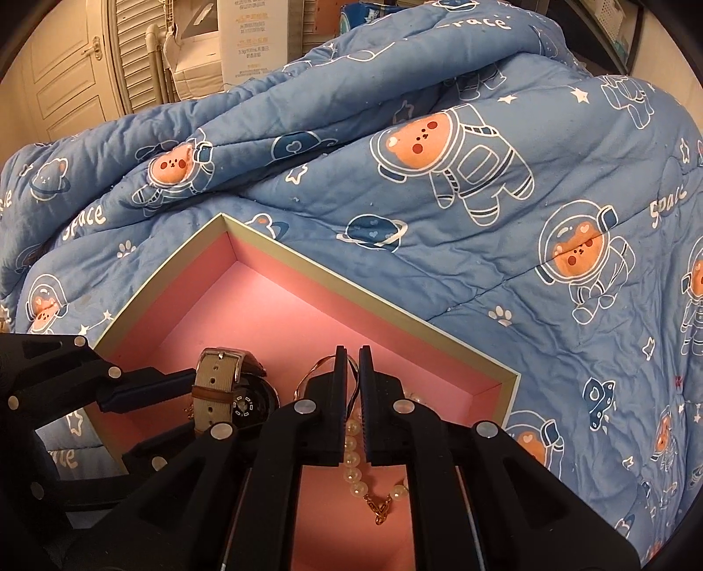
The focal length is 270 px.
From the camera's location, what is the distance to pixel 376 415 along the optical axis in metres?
0.078

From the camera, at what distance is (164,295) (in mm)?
138

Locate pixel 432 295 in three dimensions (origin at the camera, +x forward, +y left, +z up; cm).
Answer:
(19.0, -5.9, -0.9)

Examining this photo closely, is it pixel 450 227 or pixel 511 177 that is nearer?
pixel 511 177

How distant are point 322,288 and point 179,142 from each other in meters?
0.196

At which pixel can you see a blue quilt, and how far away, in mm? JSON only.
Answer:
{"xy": [462, 229], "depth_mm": 183}

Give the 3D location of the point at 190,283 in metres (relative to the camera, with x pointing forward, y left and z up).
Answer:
(0.157, 0.106, 0.000)

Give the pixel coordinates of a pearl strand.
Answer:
(352,457)

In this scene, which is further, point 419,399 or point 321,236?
point 321,236

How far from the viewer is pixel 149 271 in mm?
171

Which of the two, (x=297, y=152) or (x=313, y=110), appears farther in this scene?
(x=297, y=152)

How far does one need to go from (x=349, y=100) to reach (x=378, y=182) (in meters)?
0.068

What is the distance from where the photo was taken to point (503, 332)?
6.97 inches

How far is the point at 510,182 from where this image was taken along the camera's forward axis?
5.82 inches

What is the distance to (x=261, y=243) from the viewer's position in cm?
15.4

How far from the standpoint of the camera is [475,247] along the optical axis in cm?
18.7

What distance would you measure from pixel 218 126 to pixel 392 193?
0.150 metres

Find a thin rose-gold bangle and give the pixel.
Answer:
[317,367]

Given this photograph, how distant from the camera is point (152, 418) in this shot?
4.76 inches

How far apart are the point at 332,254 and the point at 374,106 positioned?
13.0cm
